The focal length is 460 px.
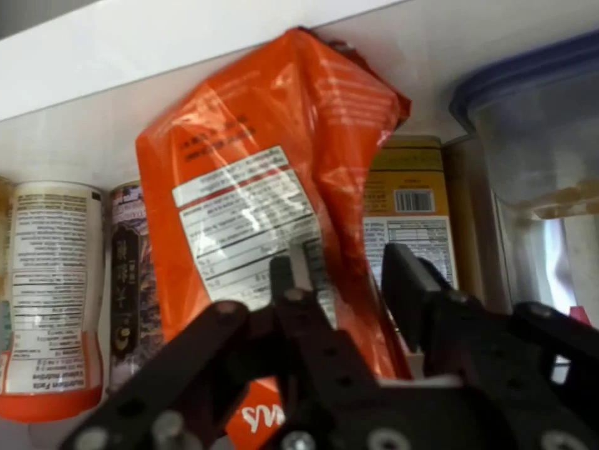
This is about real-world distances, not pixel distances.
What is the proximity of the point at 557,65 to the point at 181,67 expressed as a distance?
13.2cm

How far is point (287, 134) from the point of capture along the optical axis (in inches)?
6.29

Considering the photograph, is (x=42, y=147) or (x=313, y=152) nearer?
(x=313, y=152)

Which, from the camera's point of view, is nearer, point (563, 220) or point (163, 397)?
point (163, 397)

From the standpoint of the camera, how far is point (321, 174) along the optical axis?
159 millimetres

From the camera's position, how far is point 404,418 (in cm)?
7.8

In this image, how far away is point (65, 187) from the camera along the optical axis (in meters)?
0.270

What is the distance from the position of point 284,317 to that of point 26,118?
0.150 m

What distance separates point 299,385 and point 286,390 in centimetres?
2.0

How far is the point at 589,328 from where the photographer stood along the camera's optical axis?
0.121 metres

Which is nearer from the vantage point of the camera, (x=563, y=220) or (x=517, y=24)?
(x=517, y=24)

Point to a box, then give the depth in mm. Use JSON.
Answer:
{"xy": [411, 206], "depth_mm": 227}

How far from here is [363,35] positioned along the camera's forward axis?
6.05 inches

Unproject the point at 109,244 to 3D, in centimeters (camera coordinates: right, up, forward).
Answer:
(-12.7, -1.3, 29.7)

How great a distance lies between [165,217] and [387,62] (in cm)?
10.4

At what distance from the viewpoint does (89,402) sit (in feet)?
0.854

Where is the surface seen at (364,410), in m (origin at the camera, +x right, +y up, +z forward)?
(0.011, -0.032, 0.080)

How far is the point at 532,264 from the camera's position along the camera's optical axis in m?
0.222
